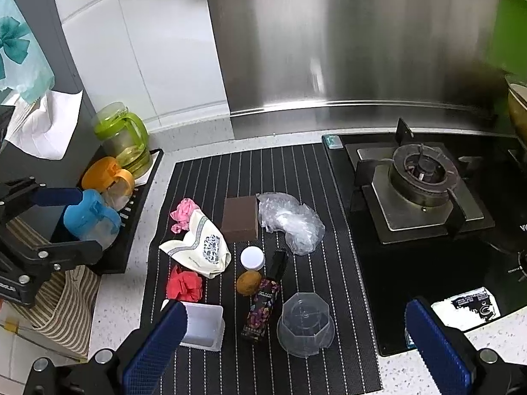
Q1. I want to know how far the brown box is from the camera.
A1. 14.1 in

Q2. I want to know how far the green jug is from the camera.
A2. 15.6 in

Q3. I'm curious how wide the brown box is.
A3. 1.9 in

